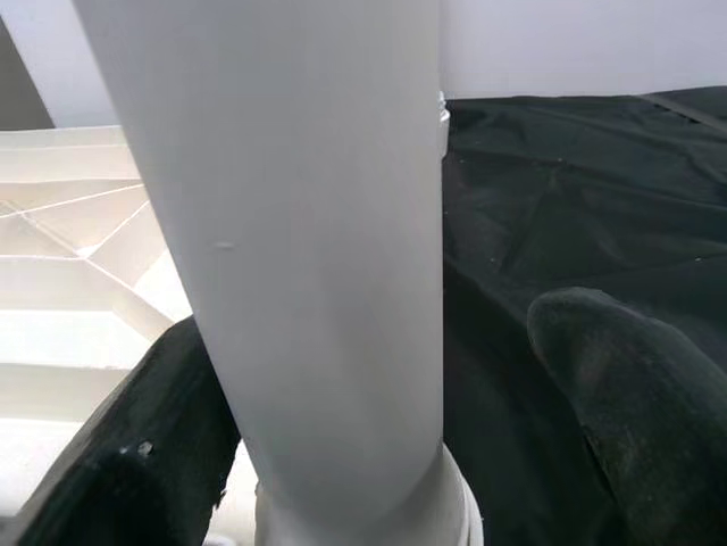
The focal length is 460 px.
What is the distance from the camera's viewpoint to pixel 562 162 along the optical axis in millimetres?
370

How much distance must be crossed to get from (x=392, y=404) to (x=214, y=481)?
0.03 meters

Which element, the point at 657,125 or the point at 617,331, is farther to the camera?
the point at 657,125

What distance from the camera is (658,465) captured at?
0.06m

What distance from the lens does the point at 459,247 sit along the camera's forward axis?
279 mm

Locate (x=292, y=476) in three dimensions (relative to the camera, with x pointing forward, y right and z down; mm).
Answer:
(70, -11, 32)

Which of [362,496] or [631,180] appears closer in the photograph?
[362,496]

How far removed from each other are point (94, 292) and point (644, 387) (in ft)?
0.81

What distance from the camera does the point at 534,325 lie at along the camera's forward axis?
0.316ft

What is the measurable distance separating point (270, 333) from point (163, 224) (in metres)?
0.02

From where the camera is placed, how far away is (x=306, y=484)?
70 mm

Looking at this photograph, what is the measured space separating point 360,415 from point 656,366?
44 millimetres

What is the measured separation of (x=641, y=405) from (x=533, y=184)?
30.2 centimetres

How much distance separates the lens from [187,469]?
0.06 metres

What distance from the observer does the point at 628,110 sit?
0.45 m

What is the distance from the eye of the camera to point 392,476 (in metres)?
0.07

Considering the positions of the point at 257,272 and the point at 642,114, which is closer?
the point at 257,272

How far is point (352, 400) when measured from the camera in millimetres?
61

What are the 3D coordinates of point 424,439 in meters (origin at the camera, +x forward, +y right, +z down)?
(0.071, 0.009, 0.027)

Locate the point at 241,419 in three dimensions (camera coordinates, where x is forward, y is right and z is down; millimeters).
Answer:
(68, -18, 23)

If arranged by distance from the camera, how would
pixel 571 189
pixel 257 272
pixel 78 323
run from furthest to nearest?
pixel 571 189
pixel 78 323
pixel 257 272

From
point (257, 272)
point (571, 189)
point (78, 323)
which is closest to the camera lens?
point (257, 272)

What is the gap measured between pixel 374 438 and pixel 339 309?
0.071ft
